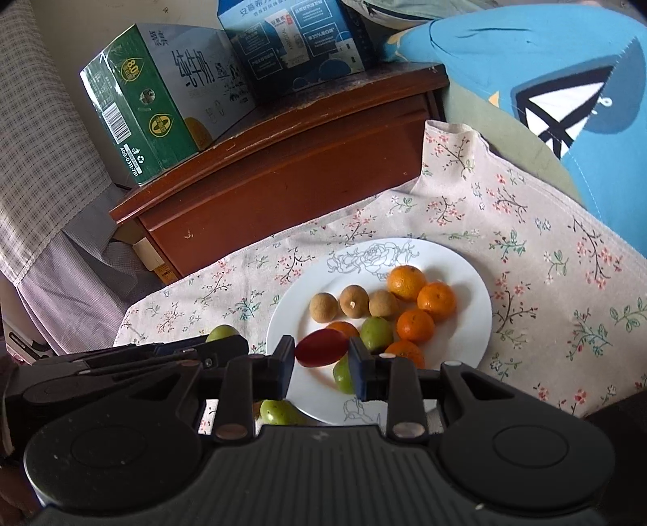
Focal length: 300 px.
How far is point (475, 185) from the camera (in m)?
0.299
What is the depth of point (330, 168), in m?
0.368
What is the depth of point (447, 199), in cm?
34.8
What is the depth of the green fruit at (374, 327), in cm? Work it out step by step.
True size ~ 2.5 cm
Edge pixels: (371, 317), (380, 347)
Size in the image = sqrt((380 - 371)**2 + (347 - 317)**2) = 31 px
Depth = focal length * true size / size in the image = 300 * 2.5 / 31 = 24.2 cm
